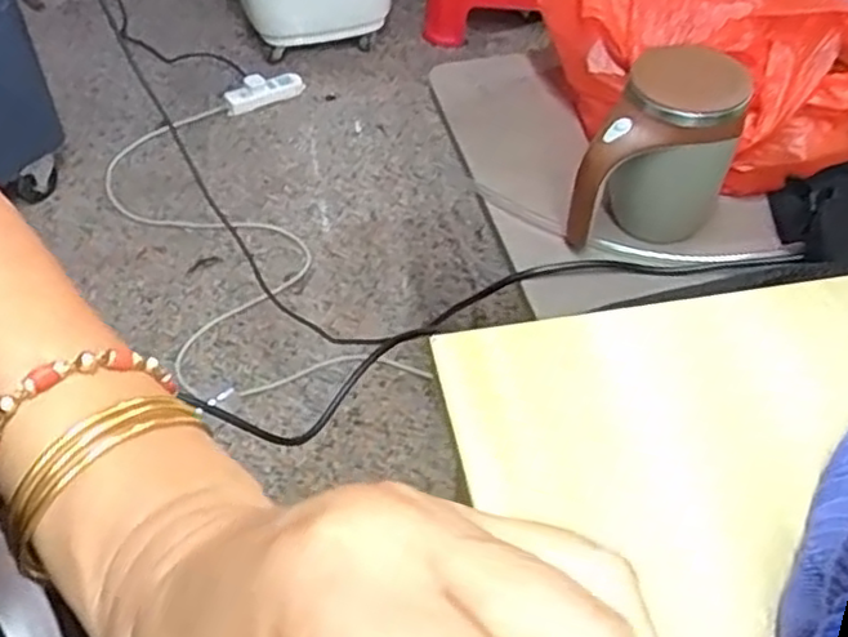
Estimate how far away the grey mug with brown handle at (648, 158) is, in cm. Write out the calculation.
Edges: (700, 44), (630, 237)
Physical span: about 16.1 cm
Span in the image = sqrt((700 - 630)^2 + (237 - 44)^2) = 205 px
Focal length: about 820 px
Depth = focal length * physical span / span in the image = 820 * 16.1 / 205 = 64.4 cm
